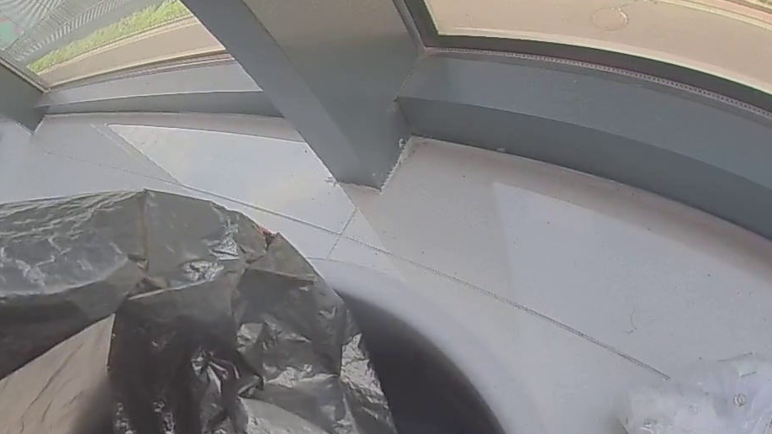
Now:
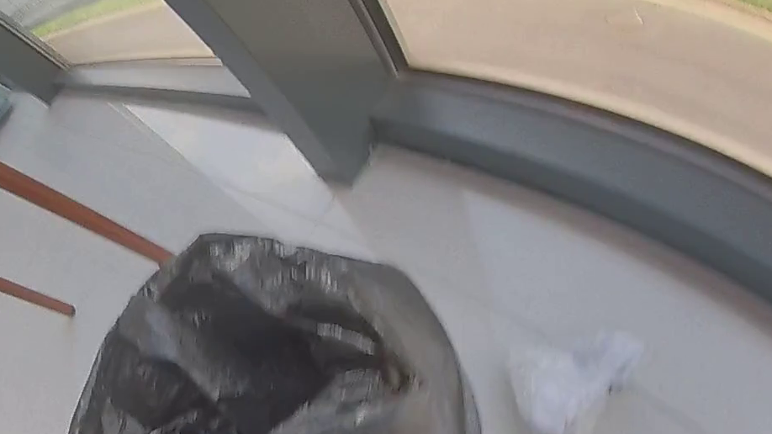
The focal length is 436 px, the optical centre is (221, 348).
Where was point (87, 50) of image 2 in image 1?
[72, 72]
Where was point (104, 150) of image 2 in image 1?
[87, 174]
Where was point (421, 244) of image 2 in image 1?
[480, 258]
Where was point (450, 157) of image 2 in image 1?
[504, 147]
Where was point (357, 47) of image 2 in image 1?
[381, 13]
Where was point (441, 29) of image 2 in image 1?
out of view
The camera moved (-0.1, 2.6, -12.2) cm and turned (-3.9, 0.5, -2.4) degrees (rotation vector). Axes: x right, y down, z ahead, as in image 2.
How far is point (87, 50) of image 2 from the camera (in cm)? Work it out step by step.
In image 1: (72, 72)
Lens distortion: too large to triangulate
Depth by eye: about 110.2 cm
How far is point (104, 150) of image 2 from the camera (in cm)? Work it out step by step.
In image 1: (87, 174)
Lens distortion: too large to triangulate
Depth by eye: about 102.1 cm
